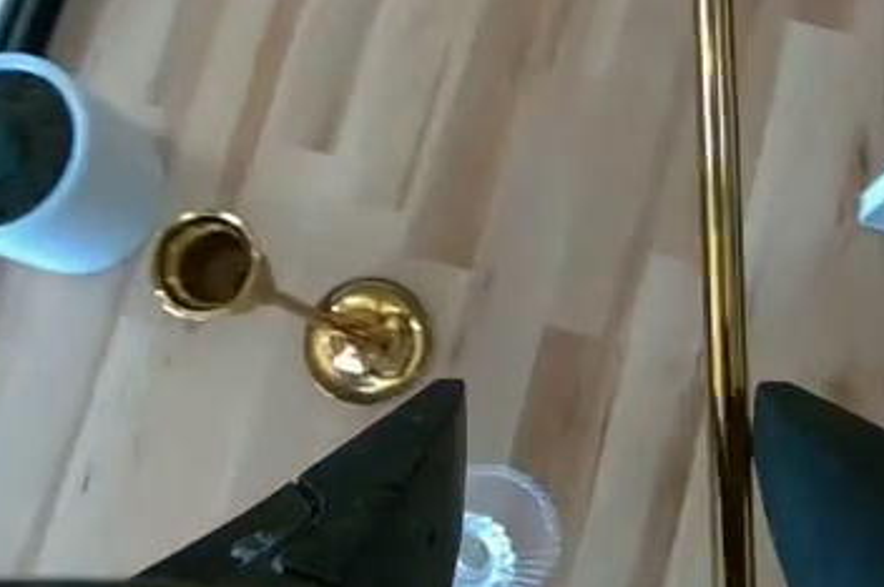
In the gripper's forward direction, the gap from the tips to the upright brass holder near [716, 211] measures 14 mm.
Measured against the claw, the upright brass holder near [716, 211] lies right.
